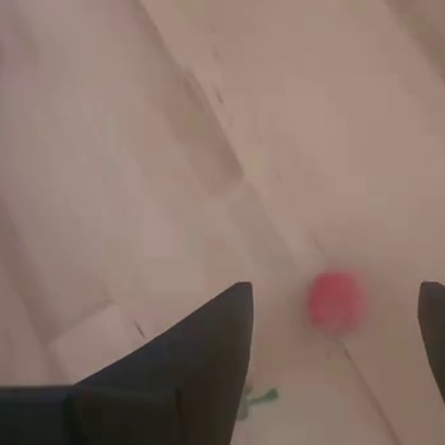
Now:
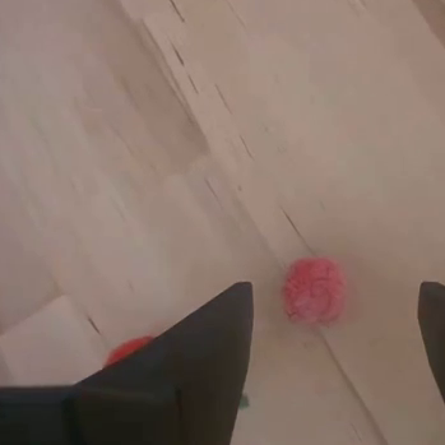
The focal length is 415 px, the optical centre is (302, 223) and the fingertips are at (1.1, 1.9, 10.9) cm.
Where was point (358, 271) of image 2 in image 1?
[374, 283]
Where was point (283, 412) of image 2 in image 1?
[304, 410]
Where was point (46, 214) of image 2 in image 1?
[100, 232]
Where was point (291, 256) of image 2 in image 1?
[315, 270]
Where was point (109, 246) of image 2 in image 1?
[153, 260]
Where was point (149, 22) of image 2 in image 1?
[194, 67]
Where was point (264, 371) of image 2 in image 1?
[288, 372]
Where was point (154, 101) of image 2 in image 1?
[197, 134]
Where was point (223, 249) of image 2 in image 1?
[254, 263]
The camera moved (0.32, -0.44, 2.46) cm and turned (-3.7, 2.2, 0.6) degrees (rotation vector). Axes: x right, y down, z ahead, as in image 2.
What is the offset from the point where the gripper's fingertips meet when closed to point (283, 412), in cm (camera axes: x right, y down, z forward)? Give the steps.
Match in image 1: (304, 410)
Lens distortion: small
Corrected for the turn = (304, 410) rotated by (3.7, -2.2, -0.6) degrees = (290, 379)
Disparity in y = 379 - 412 = -33 px
Pixels from centre = 379 - 223 = 156 px
Depth = (focal length · move down - pixels from centre · move ahead) / disparity = (415 · (-0.44) - 156 · 2.46) / (-33) = (-182.6 - 383.76) / (-33) = -566.36 / (-33) = 17.2 cm
Right of the camera = (x - centre x) · depth / focal length = (283 - 302) · 17.2 / 415 = -0.8 cm
Down from the camera = (y - centre y) · depth / focal length = (412 - 223) · 17.2 / 415 = 7.8 cm
Offset = (right, down, depth) - fingertips = (-0.8, 7.8, 17.2) - (1.1, 1.9, 10.9) = (-1.9, 5.9, 6.3) cm
Would the fingertips close on that exact spot? no
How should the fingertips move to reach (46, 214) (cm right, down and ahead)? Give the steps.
Match in image 1: (100, 232)
Lens distortion: small
Corrected for the turn = (100, 232) rotated by (3.7, -2.2, -0.6) degrees = (80, 207)
Disparity in x = 80 - 46 = 34 px
Pixels from centre = 80 - 302 = -222 px
Depth = (focal length · move right - pixels from centre · move ahead) / disparity = (415 · 0.32 - (-222) · 2.46) / 34 = (132.8 - (-546.12)) / 34 = 678.92 / 34 = 20.0 cm
Right of the camera ≈ -12.5 cm
Down from the camera ≈ -0.4 cm
Offset = (right, down, depth) - fingertips = (-12.5, -0.4, 20.0) - (1.1, 1.9, 10.9) = (-13.6, -2.3, 9.1) cm
Would the fingertips close on that exact spot? no
